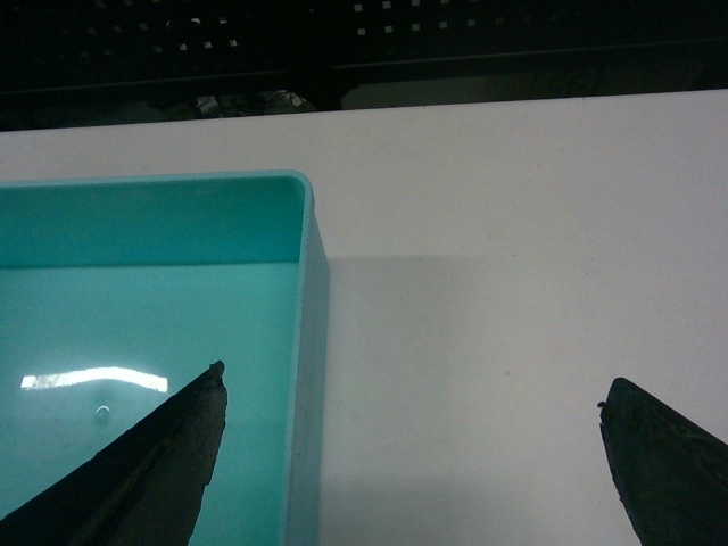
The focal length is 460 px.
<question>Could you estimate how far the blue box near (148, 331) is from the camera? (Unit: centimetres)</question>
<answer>32 centimeters</answer>
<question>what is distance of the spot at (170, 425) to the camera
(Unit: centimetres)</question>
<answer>8 centimeters</answer>
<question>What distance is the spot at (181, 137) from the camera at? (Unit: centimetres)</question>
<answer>47 centimeters</answer>
